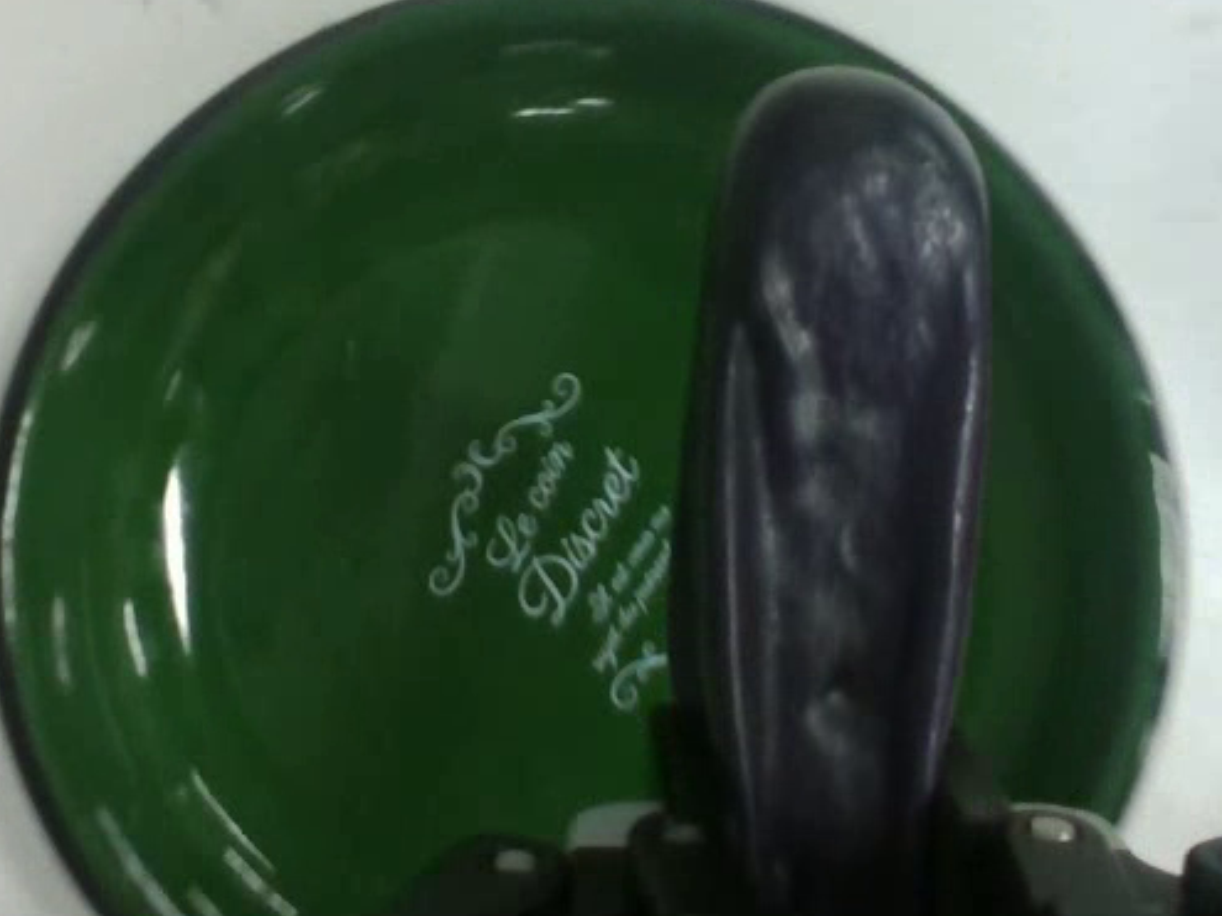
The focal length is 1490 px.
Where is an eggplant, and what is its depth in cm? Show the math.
Position in the image: (838, 445)
Endpoints: (678, 527), (973, 550)
Apparent size = sqrt((973 - 678)^2 + (550 - 527)^2) = 296 px
Physical size: about 3.2 cm
Depth = focal length * physical size / apparent size = 1490 * 3.2 / 296 = 16.1 cm
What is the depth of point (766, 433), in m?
0.16
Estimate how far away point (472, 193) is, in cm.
31.2
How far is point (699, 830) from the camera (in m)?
0.14
